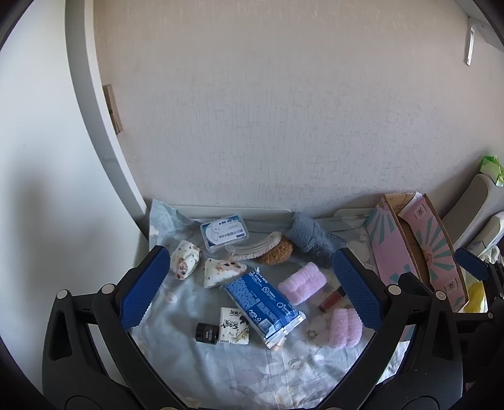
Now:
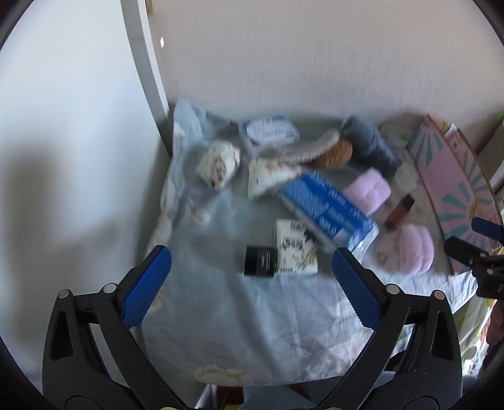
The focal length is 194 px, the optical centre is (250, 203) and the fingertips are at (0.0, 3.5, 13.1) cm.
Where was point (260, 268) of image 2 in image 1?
[205, 338]
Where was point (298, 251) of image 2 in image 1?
[234, 330]
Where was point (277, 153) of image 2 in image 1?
[227, 253]
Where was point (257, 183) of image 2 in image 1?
[209, 278]
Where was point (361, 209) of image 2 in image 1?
[289, 302]
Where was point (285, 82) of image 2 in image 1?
[237, 189]
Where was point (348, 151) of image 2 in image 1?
[288, 250]
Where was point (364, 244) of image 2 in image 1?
[287, 328]
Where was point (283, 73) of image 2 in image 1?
[235, 183]
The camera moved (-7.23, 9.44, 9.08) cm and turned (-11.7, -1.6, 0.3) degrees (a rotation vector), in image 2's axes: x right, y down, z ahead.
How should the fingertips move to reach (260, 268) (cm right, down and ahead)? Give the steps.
Same point in image 1: (205, 338)
Lens distortion: too large to triangulate
Depth by eye ≈ 20.5 cm
Right of the camera ≈ 1.1 cm
Down from the camera ≈ 7.2 cm
Offset = (right, down, depth) − fingertips = (1.1, 7.2, 20.5) − (0.0, 3.5, 13.1) = (1.1, 3.7, 7.4) cm
Would the fingertips close on that exact spot? no
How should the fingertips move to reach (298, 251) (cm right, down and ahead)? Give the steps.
Same point in image 1: (234, 330)
Lens distortion: too large to triangulate
Depth by eye ≈ 21.4 cm
Right of the camera ≈ 5.6 cm
Down from the camera ≈ 5.6 cm
Offset = (right, down, depth) − fingertips = (5.6, 5.6, 21.4) − (0.0, 3.5, 13.1) = (5.6, 2.1, 8.3) cm
Would the fingertips close on that exact spot? no
